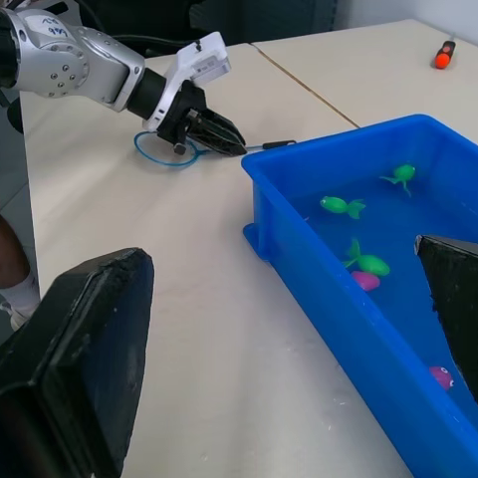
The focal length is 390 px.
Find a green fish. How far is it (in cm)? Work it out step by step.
Location: (371, 264)
Endpoints: (347, 251), (389, 269)
Span in the image = √((389 − 347)² + (269 − 251)²) = 46 px
Actual span ≈ 3.7 cm
Distance from the camera = focal length × actual span ÷ span in the image = 390 × 3.7 ÷ 46 = 31.4 cm
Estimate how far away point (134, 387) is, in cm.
7.7
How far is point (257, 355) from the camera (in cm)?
27.6
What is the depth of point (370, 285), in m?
0.296
